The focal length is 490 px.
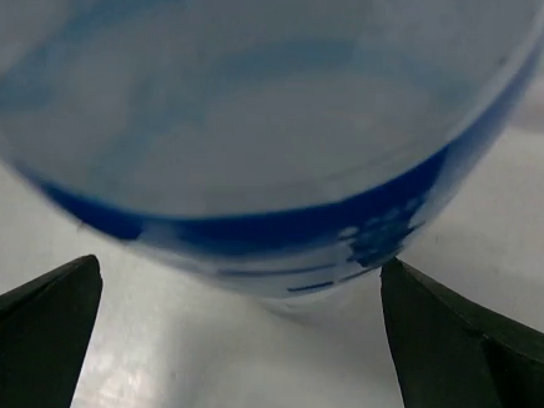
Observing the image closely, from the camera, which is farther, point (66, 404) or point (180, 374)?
point (180, 374)

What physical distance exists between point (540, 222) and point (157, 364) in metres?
0.160

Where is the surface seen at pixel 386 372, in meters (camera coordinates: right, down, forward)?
(0.043, 0.064, 0.186)

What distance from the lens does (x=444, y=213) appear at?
19.7 cm

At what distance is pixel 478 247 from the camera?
193 mm

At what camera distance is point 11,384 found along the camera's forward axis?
9.6 cm

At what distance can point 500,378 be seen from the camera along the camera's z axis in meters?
0.076

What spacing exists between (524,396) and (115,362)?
0.534 feet

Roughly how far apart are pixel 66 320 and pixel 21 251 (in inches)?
3.97

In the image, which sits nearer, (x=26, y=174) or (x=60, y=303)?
(x=60, y=303)

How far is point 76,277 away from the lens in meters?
0.130

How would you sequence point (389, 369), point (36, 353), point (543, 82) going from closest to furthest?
1. point (36, 353)
2. point (389, 369)
3. point (543, 82)

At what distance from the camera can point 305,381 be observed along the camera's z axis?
18.7 cm

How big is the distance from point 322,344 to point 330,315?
0.012 metres

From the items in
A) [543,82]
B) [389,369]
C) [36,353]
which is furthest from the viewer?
[543,82]

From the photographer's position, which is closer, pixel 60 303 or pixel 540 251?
pixel 60 303

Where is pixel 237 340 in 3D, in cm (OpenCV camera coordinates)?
(-1.4, 5.3, 19.2)

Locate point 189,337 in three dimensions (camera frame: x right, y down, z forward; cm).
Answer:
(-3.3, 5.3, 19.4)

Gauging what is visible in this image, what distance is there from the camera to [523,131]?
0.663 feet

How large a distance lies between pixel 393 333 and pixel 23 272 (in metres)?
0.156

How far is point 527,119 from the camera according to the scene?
8.01 inches

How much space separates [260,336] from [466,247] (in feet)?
0.288

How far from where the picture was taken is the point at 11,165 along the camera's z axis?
212 mm
